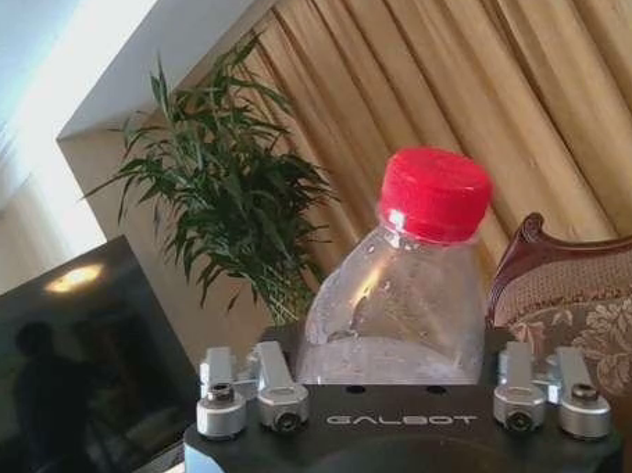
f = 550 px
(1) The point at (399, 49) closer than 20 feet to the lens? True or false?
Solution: true
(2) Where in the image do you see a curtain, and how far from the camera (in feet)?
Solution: (585, 70), 6.4 feet
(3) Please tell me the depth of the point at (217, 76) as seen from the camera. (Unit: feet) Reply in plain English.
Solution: Its depth is about 7.3 feet.
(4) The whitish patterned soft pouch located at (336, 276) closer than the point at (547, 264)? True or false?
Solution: I can't see the whitish patterned soft pouch here.
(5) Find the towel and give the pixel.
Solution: The camera can't see the towel from here.
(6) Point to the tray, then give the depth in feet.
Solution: I can't find the tray in this picture.
